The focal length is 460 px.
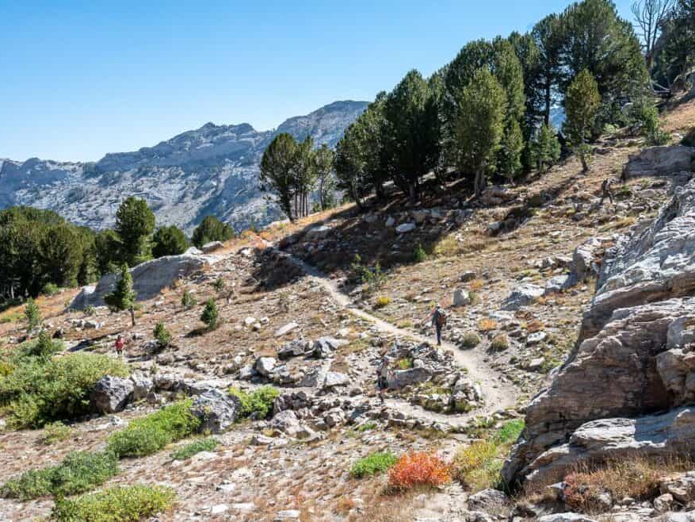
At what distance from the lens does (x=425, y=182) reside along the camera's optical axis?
180 ft

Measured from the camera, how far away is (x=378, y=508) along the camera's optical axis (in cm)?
1030

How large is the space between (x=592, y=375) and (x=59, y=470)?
15574 millimetres

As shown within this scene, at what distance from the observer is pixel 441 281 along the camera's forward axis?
3111 cm

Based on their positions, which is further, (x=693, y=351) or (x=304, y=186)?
(x=304, y=186)

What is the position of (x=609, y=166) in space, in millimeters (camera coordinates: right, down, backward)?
(23511, -8440, -41590)

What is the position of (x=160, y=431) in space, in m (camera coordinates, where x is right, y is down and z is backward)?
(-6.99, 6.38, -17.36)

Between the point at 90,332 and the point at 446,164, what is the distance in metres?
37.2

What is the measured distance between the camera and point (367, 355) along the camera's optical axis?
22668 mm

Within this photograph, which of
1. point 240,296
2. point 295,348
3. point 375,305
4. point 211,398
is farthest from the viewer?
point 240,296

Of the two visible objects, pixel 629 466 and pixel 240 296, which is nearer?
pixel 629 466

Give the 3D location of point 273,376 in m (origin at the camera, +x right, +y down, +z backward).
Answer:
(-3.57, 5.59, -22.48)

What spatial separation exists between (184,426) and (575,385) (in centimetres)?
1452

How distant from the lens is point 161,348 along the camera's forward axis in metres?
30.5

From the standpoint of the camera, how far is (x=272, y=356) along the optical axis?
82.9 feet

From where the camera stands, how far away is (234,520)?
11.2m

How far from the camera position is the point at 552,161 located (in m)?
47.7

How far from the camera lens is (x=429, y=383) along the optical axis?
59.2 feet

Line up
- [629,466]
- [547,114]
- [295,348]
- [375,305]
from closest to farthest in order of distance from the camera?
[629,466] → [295,348] → [375,305] → [547,114]

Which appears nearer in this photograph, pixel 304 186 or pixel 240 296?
pixel 240 296

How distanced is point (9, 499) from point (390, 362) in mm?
14187

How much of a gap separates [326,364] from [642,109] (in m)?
43.3

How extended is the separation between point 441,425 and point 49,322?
4189cm
